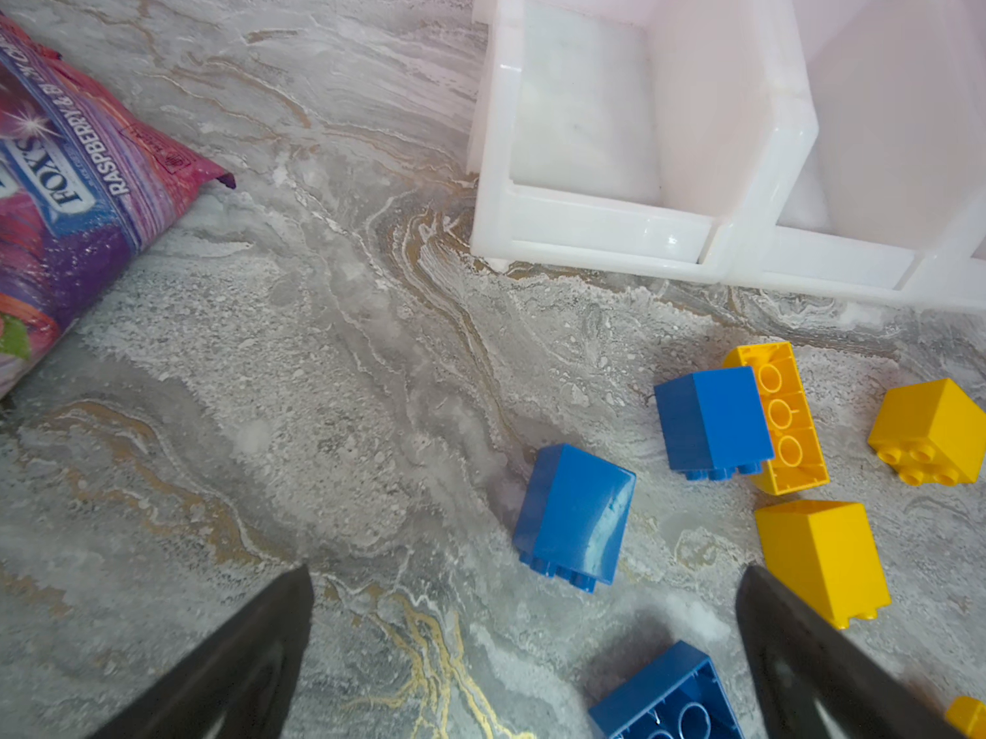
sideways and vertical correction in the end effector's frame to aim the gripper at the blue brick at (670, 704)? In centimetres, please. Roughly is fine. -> 6 to the right, 10 down
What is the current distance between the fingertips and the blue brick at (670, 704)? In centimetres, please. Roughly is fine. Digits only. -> 12
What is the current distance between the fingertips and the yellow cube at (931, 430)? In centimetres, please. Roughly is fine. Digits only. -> 23
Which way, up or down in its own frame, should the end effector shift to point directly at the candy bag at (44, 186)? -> up
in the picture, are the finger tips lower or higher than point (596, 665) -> higher
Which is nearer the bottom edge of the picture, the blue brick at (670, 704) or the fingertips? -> the blue brick at (670, 704)
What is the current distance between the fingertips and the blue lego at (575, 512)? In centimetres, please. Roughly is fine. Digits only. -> 7
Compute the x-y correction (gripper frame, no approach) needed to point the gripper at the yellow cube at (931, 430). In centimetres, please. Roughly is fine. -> 20 to the right, 5 down
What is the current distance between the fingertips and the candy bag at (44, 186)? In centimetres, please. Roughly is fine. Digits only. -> 19
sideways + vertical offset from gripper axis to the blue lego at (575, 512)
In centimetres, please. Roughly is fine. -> 2 to the right, 4 down
